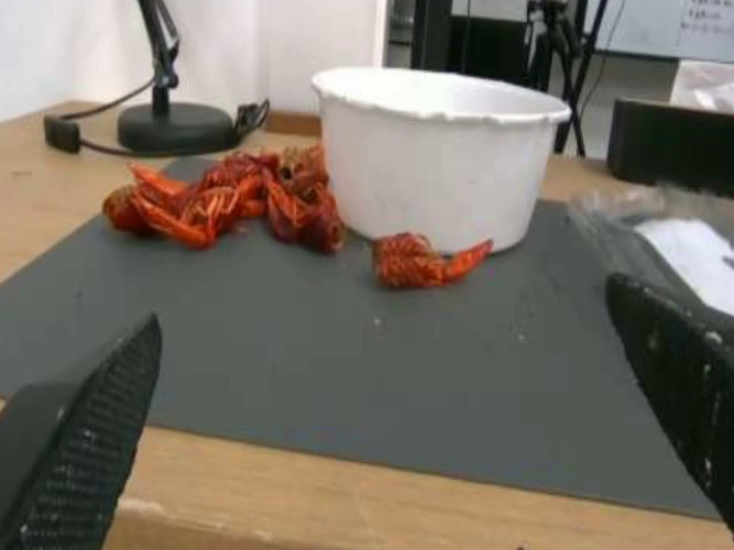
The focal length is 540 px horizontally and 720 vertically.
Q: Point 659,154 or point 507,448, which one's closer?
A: Point 507,448
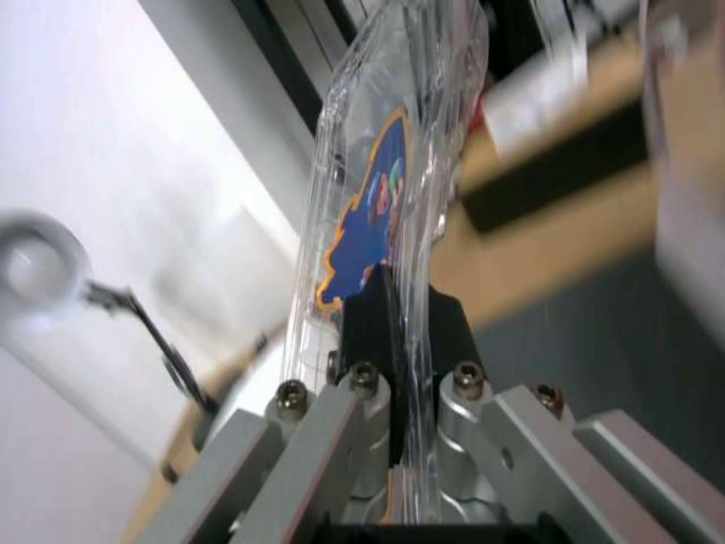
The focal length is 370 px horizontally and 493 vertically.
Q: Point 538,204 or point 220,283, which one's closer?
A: Point 538,204
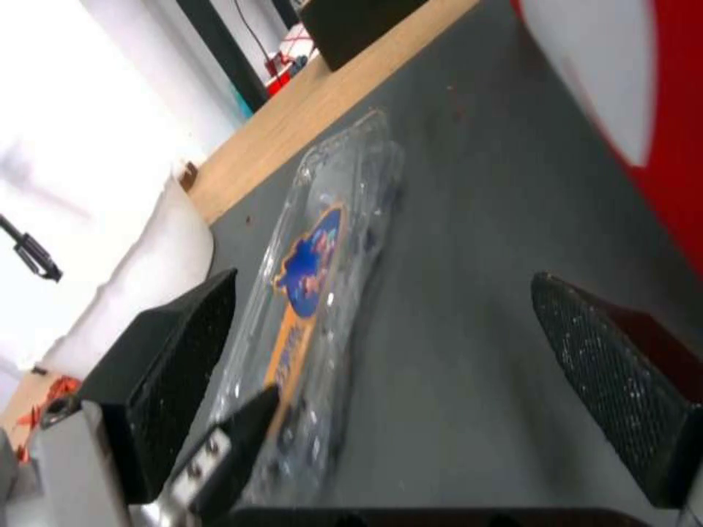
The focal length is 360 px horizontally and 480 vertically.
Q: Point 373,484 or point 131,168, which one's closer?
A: Point 373,484
